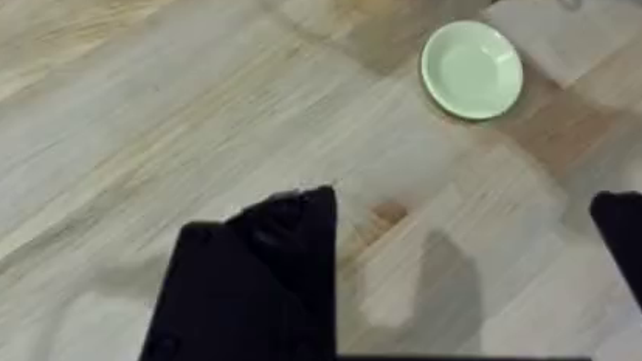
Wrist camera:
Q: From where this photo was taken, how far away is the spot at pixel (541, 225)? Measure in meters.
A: It's roughly 0.411 m from the lens.
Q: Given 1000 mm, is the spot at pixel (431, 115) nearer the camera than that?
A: yes
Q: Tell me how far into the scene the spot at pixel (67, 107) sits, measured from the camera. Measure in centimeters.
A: It's about 38.6 cm away.
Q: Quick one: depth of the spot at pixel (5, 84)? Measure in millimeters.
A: The camera is 384 mm from the spot at pixel (5, 84).
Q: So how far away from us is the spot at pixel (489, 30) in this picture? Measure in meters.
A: Roughly 0.429 m from the viewpoint.
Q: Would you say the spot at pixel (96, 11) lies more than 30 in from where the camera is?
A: no
